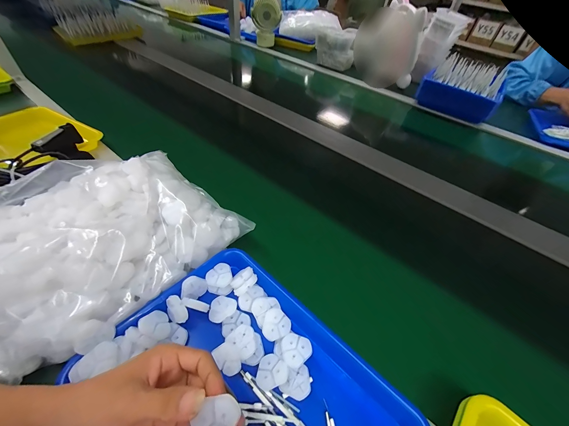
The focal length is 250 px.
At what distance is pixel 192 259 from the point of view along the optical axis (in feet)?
1.205

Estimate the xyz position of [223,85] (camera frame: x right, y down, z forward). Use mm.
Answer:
(-266, -556, 1097)

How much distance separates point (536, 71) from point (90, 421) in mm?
1589

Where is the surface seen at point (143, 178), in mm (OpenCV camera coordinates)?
(-213, -52, 380)

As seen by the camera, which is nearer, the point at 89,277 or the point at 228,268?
the point at 89,277

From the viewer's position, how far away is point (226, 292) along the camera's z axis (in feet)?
1.174

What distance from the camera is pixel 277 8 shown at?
44.73 inches

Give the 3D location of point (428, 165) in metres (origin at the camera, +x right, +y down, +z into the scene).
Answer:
(0.619, -0.206, 1.084)

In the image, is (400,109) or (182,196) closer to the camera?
(182,196)

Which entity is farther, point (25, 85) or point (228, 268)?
point (25, 85)

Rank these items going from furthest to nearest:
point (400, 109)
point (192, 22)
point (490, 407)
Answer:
point (192, 22)
point (400, 109)
point (490, 407)

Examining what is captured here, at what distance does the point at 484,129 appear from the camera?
848mm

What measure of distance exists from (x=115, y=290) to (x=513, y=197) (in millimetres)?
1415

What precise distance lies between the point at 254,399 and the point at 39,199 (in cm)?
39.2

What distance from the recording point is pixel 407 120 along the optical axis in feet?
3.146

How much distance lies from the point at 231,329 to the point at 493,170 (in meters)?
1.202

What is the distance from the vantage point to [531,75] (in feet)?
3.236

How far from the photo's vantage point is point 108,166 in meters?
0.399

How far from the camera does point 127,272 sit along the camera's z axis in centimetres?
32.2

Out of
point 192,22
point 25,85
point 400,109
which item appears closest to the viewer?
point 25,85

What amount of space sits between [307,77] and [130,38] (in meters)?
0.851

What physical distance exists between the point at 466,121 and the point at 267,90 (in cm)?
99.7

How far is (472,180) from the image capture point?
3.506ft
